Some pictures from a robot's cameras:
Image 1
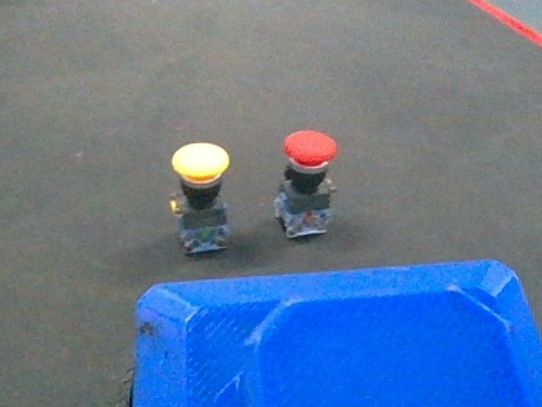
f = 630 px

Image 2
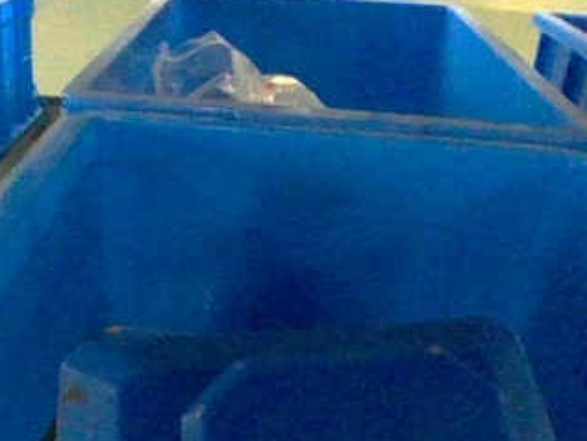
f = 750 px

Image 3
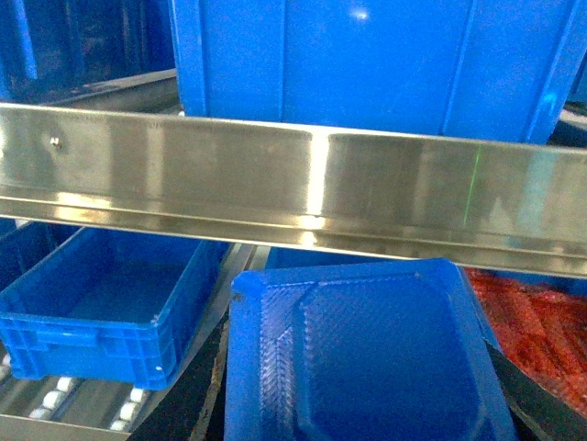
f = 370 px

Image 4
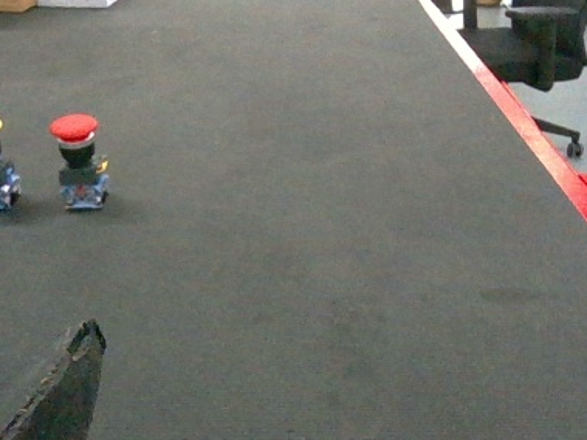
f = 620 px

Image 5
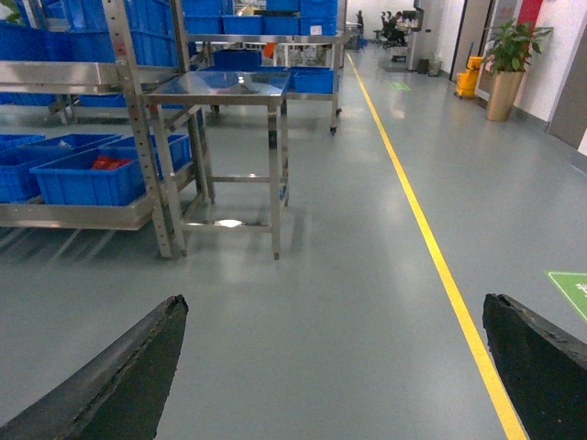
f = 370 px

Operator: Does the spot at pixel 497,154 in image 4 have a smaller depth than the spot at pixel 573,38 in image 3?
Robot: No.
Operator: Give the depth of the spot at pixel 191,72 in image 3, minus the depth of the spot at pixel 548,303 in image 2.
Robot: -17.7cm.
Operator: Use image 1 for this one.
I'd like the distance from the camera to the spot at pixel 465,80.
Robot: About 76.3cm.
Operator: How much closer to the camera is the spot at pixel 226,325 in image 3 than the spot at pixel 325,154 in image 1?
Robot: 37.3cm.
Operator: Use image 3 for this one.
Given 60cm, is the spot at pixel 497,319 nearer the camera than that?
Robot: No.
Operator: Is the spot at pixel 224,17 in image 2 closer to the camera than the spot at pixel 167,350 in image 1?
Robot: No.
